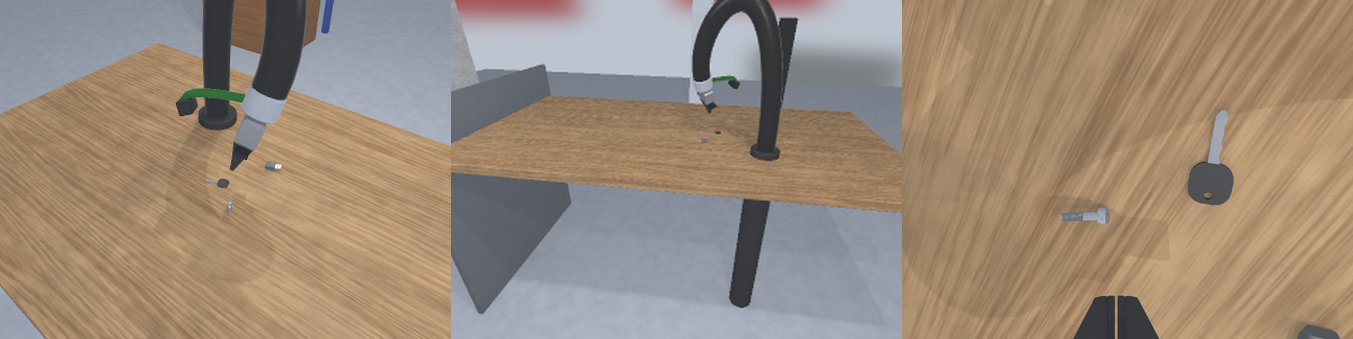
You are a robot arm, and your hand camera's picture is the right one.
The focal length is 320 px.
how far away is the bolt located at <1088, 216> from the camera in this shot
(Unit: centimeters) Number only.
17.4
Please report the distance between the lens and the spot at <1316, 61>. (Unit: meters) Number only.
0.141
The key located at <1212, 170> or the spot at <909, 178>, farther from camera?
spot at <909, 178>
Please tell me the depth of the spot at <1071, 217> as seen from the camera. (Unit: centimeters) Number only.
17.6
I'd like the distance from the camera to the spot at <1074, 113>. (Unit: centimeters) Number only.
16.8
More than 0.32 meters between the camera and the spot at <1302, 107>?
no
